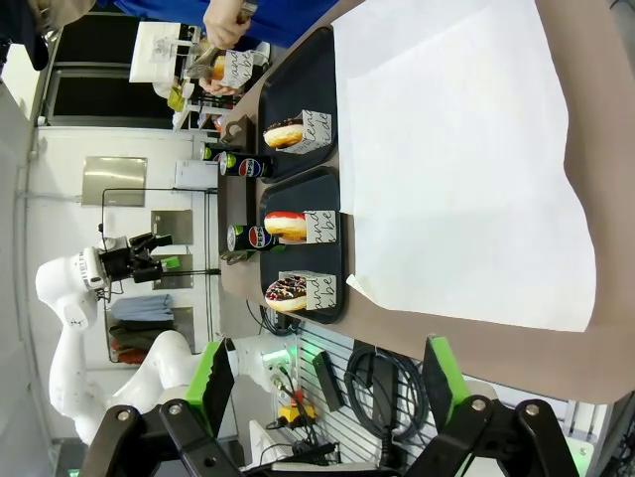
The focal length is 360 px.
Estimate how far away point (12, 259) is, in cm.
260.7
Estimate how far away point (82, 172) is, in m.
3.246
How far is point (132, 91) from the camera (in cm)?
346.1
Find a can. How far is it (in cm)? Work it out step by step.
Position in the image: (232, 163)
Opposite edges: (218, 163), (272, 166)
Size in the image = sqrt((272 - 218)**2 + (166 - 163)**2) = 54 px
Actual size ~ 11.8 cm
Distance from the camera = focal length * actual size / size in the image = 360 * 11.8 / 54 = 78.7 cm
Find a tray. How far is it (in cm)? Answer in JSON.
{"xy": [301, 84], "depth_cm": 67.1}
